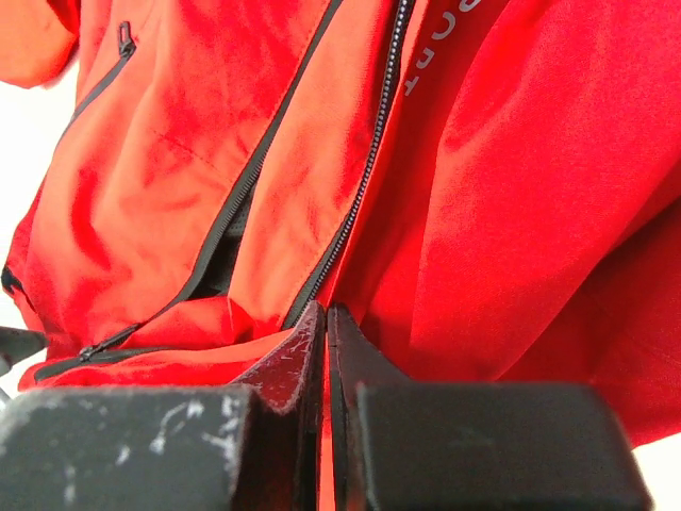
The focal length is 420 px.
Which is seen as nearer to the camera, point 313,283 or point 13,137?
point 313,283

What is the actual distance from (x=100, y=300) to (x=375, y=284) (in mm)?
227

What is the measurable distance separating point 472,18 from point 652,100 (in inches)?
2.31

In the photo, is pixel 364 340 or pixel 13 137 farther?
pixel 13 137

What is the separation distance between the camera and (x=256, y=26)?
7.59 inches

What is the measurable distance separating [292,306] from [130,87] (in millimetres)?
185

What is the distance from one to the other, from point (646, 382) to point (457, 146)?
98 millimetres

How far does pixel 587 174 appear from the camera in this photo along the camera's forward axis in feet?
0.408

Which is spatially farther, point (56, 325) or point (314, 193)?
point (56, 325)

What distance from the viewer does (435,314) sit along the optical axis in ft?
0.467

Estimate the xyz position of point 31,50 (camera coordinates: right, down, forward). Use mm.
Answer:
(-349, -235, 466)

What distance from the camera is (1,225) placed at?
0.624 metres

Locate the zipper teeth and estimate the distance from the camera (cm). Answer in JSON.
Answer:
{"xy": [362, 181], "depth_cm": 15.3}

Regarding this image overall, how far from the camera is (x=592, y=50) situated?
11.9 cm

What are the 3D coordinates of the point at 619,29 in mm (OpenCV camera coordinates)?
(78, -64, 115)

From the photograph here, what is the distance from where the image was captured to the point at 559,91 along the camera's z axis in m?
0.125

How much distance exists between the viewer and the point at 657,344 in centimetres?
13.3

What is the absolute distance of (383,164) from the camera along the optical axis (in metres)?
0.147
